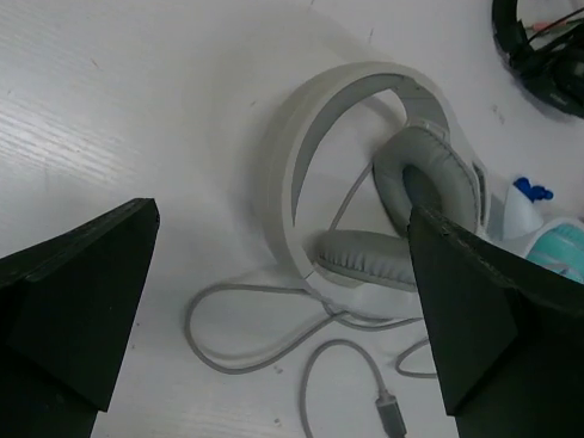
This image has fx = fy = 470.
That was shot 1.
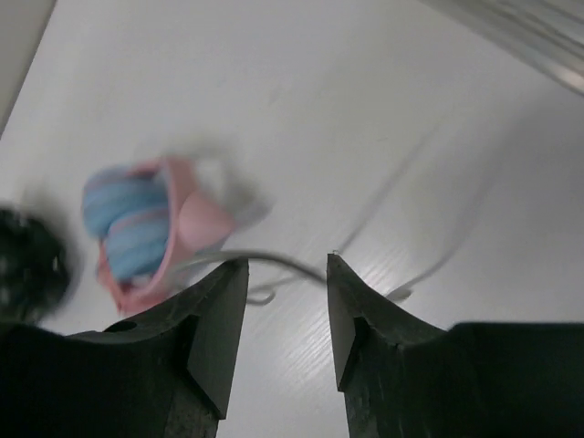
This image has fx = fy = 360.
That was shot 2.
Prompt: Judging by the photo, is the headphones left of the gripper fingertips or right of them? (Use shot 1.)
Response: right

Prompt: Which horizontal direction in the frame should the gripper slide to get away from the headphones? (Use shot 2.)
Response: right

